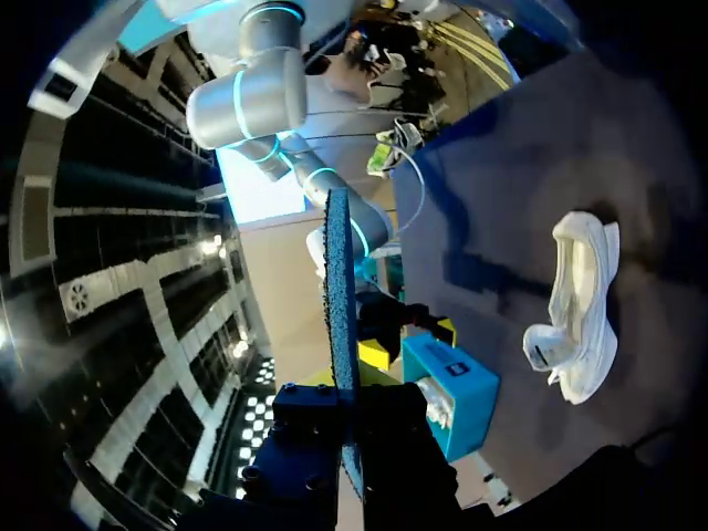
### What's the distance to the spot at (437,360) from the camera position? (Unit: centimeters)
Depth: 61.0 cm.

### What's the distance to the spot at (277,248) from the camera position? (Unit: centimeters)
Depth: 229.0 cm.

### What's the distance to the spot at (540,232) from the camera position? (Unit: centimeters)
Depth: 31.3 cm.

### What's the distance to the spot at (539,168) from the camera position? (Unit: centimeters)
Depth: 27.9 cm.

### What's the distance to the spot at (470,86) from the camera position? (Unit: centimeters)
Depth: 109.1 cm.

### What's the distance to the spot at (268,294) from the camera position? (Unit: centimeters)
Depth: 244.7 cm.

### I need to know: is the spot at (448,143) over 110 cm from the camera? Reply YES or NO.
NO

